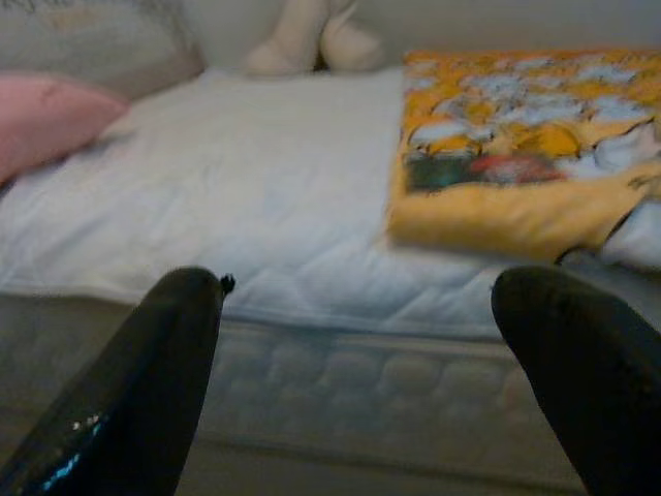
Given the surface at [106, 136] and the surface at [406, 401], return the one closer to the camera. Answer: the surface at [406, 401]
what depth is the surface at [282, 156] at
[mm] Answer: 710 mm
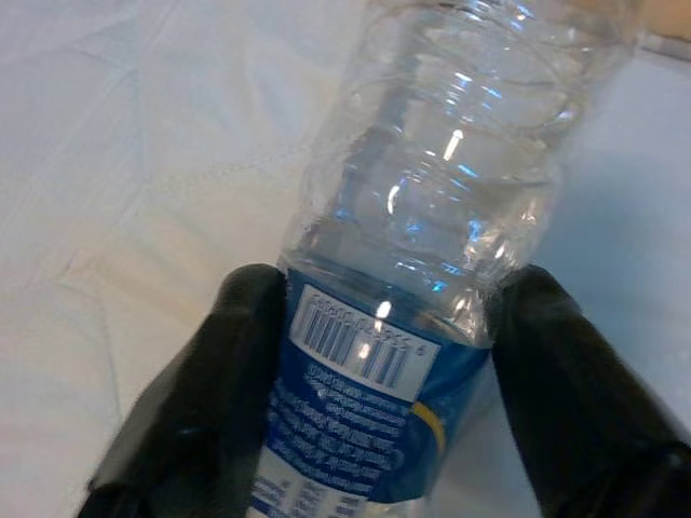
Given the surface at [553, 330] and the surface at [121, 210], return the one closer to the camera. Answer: the surface at [553, 330]
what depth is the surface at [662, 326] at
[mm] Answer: 97 mm
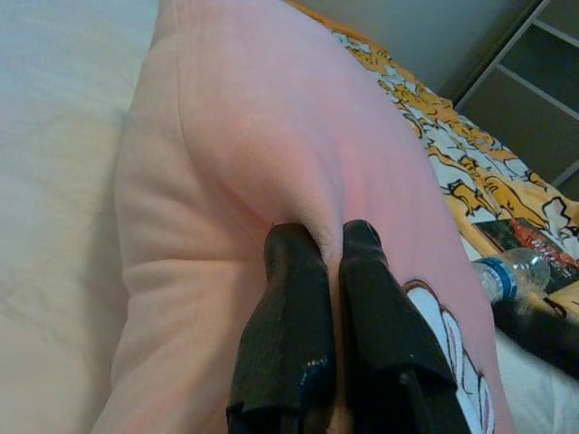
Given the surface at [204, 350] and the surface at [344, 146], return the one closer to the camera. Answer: the surface at [204, 350]
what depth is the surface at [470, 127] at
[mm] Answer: 1108 mm
